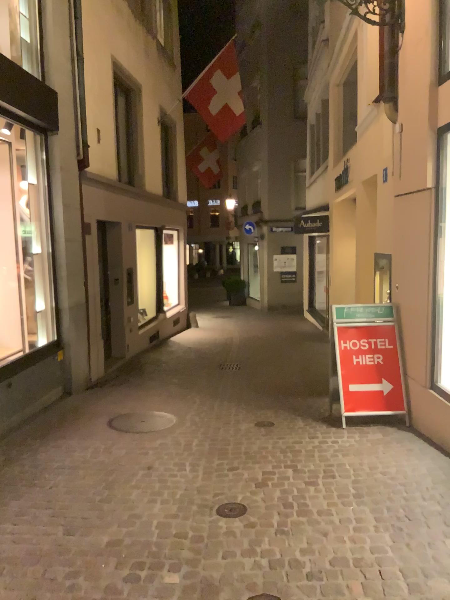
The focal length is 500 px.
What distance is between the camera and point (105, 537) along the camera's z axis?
9.68ft

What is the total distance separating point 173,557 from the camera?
2750 mm

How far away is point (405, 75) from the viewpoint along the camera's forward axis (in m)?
4.29

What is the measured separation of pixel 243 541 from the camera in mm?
2881

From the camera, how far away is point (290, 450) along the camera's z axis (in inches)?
166

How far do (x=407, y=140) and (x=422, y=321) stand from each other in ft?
5.21

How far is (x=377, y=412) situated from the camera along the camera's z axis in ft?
15.9

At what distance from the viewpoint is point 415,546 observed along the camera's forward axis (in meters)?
2.74

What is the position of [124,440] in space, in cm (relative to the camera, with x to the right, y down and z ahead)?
(-90, 132, 452)

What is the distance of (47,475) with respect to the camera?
3.78 meters

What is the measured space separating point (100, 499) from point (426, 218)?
3412 mm

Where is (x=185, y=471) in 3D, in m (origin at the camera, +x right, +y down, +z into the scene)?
(-0.30, 1.36, 3.86)

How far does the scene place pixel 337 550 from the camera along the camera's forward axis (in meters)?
2.73

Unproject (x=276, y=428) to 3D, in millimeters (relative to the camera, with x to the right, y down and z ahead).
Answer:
(496, 1279, 4746)

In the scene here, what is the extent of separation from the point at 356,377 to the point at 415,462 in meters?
1.15

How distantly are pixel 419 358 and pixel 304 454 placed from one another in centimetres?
139

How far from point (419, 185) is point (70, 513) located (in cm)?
371
